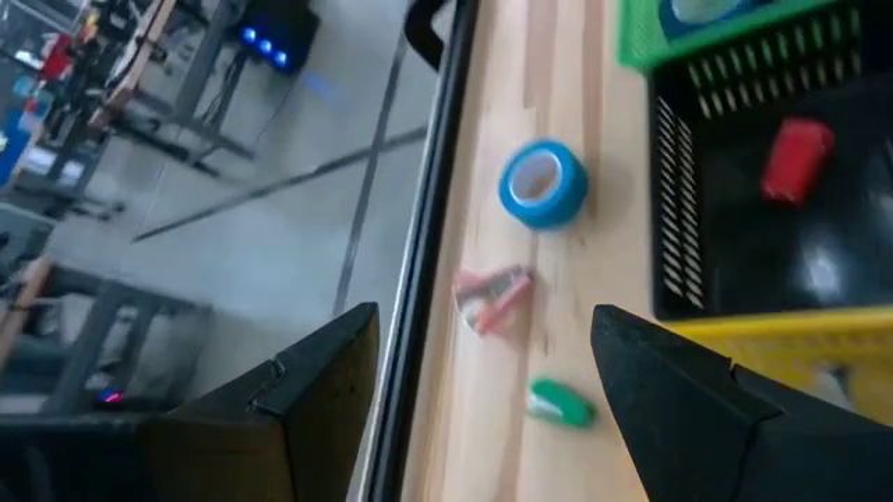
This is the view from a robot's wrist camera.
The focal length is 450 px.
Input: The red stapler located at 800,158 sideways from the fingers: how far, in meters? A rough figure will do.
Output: right 0.16 meters
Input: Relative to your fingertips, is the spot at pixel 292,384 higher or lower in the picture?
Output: lower
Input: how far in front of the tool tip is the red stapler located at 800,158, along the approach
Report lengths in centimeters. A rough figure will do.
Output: approx. 13 centimeters
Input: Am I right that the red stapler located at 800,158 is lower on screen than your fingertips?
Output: no
